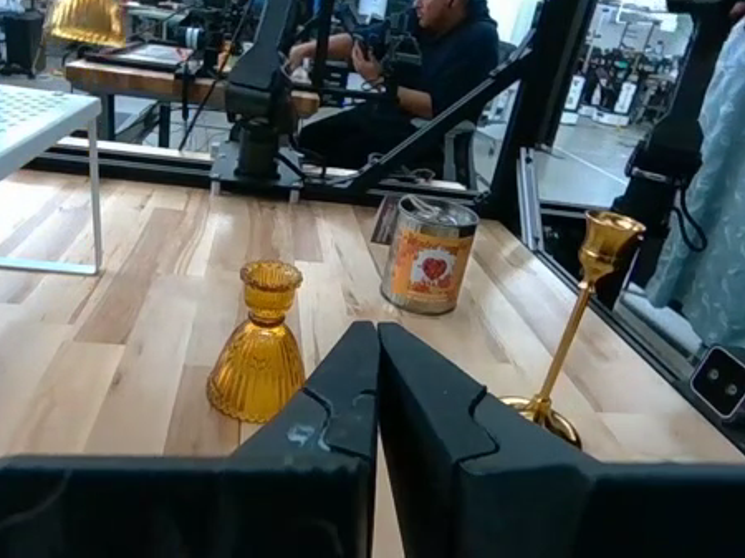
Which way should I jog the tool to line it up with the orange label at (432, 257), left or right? right
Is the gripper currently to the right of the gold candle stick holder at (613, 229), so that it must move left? no
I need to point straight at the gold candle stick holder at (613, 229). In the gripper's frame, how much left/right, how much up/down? 15 centimetres to the right / 3 centimetres down
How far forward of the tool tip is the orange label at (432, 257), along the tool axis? ~36 centimetres
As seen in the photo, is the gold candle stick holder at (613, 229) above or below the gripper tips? above
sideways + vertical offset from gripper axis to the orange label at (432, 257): 8 centimetres to the right / 11 centimetres down
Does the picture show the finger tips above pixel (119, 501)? yes
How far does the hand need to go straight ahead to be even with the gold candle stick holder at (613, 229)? ~19 centimetres
